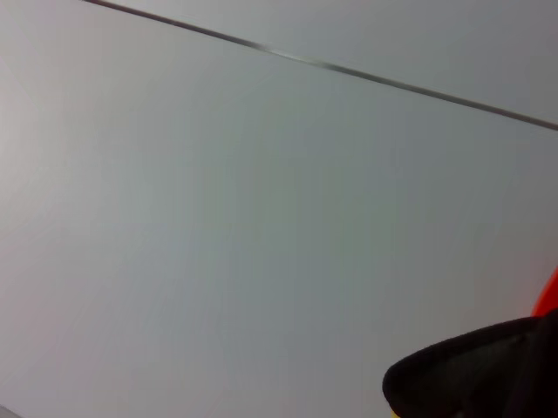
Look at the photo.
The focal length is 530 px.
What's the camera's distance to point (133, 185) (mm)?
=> ~515 mm
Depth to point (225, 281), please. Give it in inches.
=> ~19.4 in
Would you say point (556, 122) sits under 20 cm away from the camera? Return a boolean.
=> false
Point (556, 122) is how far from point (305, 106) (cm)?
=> ~19.3 cm
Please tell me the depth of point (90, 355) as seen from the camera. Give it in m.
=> ~0.549 m
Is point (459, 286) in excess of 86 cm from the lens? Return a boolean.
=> false
